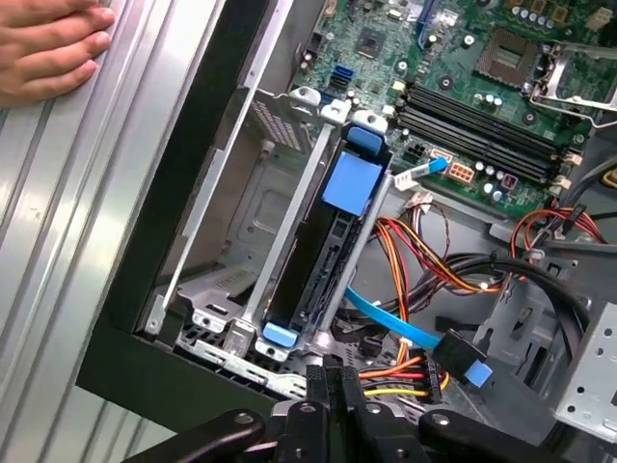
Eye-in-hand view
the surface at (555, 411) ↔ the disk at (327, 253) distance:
13.3 centimeters
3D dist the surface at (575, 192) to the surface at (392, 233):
14.9 centimeters
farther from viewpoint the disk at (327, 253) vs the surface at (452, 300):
the surface at (452, 300)
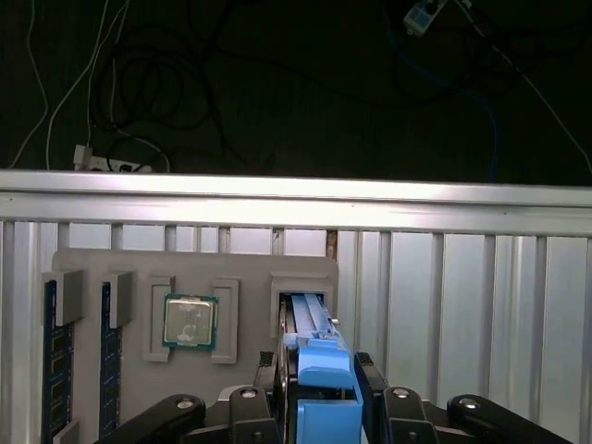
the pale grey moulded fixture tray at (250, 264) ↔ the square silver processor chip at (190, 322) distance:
5.7 centimeters
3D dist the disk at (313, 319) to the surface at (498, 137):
116.5 centimeters
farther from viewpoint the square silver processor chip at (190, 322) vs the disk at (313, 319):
the square silver processor chip
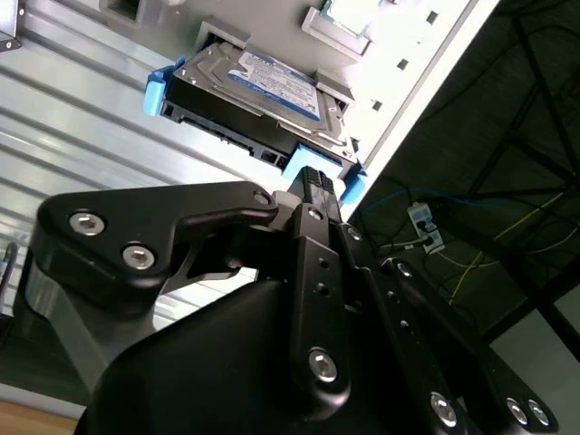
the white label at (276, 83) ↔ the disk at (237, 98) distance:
6.3 centimeters
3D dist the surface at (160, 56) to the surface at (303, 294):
29.6 centimeters
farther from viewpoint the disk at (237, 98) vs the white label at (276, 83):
the white label
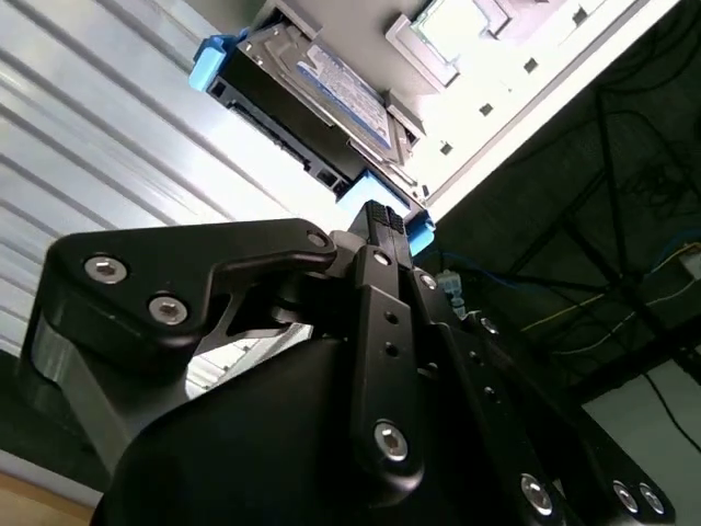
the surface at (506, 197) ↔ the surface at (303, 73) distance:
114.2 centimeters
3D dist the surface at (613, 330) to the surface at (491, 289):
45.7 centimeters
